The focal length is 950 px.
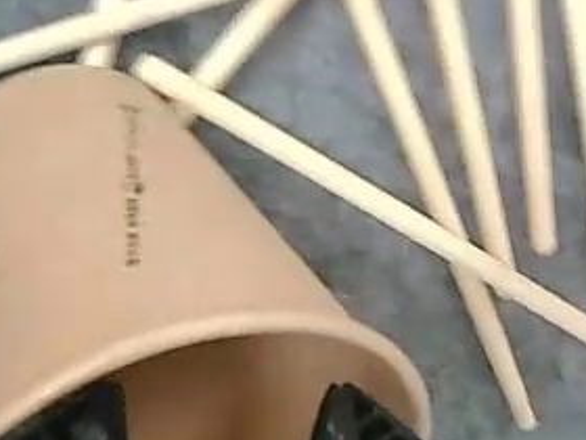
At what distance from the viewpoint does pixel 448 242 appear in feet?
0.763

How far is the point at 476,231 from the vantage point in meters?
0.238

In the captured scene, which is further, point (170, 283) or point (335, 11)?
point (335, 11)

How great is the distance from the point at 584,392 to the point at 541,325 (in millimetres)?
24

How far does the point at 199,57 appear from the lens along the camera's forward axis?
0.697 feet

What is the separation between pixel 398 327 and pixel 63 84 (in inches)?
4.02

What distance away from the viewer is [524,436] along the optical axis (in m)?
0.256

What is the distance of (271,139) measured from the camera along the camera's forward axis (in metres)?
0.217

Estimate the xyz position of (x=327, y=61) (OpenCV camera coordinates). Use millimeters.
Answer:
(8, -36, 220)

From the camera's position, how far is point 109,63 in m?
0.208

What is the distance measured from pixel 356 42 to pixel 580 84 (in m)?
0.054

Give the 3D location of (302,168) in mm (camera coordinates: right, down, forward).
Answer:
(2, -12, 222)

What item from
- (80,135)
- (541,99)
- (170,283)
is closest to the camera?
(170,283)

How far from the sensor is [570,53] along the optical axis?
234mm

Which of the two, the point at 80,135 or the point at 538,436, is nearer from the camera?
the point at 80,135

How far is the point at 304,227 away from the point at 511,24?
6.6cm

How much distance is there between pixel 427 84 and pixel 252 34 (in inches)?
1.74

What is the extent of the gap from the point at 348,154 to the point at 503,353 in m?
0.065

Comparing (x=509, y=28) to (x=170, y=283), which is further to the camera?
(x=509, y=28)

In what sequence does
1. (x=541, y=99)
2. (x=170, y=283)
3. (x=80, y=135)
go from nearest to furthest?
(x=170, y=283), (x=80, y=135), (x=541, y=99)

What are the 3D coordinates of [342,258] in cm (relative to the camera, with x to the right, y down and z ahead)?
(1.2, 0.9, 23.1)

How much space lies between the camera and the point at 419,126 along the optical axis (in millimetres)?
226

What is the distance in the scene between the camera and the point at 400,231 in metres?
0.232
